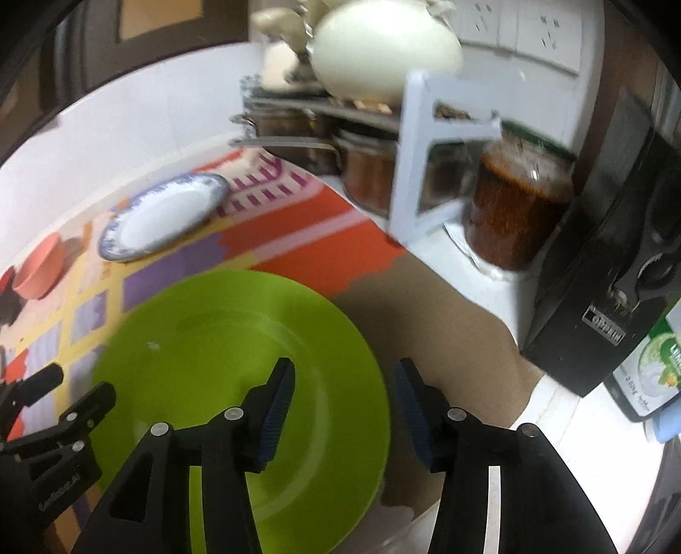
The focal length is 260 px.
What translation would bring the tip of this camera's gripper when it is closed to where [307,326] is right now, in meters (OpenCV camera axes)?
(-0.026, -0.014, 0.045)

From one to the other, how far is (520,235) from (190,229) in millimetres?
349

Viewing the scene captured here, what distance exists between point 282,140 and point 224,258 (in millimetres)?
183

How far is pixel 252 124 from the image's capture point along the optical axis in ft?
1.082

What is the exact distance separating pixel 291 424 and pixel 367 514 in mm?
72

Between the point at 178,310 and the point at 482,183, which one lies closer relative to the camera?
the point at 178,310

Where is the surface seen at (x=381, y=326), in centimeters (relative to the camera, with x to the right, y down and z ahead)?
(2.8, 2.5, 19.2)

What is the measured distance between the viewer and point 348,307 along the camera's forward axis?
20.3 centimetres

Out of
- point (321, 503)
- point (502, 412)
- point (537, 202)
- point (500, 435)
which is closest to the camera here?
point (500, 435)

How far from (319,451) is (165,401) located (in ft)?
0.370

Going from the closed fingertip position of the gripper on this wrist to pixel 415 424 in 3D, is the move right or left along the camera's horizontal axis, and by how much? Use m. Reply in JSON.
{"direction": "right", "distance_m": 0.024}

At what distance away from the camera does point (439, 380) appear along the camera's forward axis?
0.534ft

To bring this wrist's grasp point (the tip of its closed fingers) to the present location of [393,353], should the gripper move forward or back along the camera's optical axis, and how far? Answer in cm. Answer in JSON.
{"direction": "forward", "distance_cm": 4.7}

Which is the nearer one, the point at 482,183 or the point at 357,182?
the point at 482,183

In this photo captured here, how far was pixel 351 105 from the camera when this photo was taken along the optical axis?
20.1 cm

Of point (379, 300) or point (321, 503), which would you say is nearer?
point (321, 503)

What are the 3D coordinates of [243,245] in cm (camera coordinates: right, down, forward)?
(-10.4, -4.9, 25.2)

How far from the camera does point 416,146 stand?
16.7 centimetres

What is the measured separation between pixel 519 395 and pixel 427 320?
9.5 centimetres

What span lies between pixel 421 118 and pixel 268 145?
229mm

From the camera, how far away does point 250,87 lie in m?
0.336

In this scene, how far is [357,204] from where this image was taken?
30.0cm

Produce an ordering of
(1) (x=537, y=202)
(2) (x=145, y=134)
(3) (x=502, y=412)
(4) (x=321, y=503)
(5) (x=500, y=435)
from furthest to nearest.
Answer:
(2) (x=145, y=134) → (1) (x=537, y=202) → (3) (x=502, y=412) → (4) (x=321, y=503) → (5) (x=500, y=435)

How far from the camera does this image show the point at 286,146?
30.7cm

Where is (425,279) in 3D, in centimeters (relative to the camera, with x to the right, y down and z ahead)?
(7.2, -1.2, 22.6)

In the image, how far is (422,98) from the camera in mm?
137

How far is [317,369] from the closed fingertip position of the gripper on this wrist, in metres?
0.036
